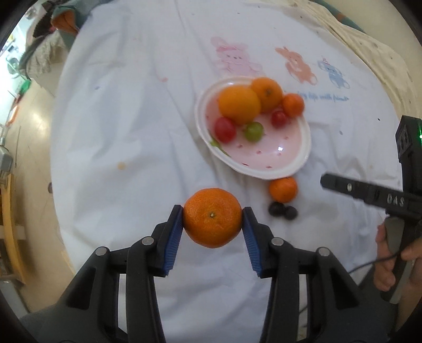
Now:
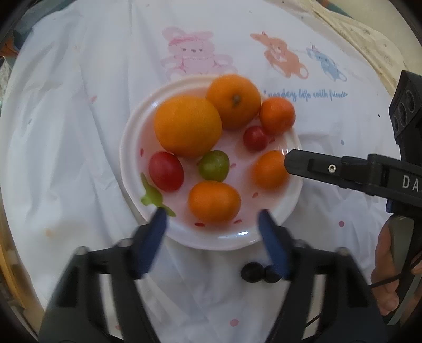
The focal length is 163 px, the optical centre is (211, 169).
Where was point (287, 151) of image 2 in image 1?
[299, 130]
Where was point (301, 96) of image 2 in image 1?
[310, 97]
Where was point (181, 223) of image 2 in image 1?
[234, 161]
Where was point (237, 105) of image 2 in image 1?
[269, 95]
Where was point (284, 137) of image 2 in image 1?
[297, 121]
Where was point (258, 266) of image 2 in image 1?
[280, 205]
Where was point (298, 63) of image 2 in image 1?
[310, 73]
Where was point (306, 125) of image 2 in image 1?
[313, 116]
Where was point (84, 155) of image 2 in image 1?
[162, 115]
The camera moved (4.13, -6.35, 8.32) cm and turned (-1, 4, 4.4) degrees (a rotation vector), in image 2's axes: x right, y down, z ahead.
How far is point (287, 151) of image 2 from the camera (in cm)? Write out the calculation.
In image 1: (299, 130)
Lens distortion: too large to triangulate
Depth ≈ 17.9 cm
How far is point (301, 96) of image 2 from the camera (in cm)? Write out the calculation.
In image 1: (310, 97)
Lens distortion: too large to triangulate
Depth ≈ 21.8 cm
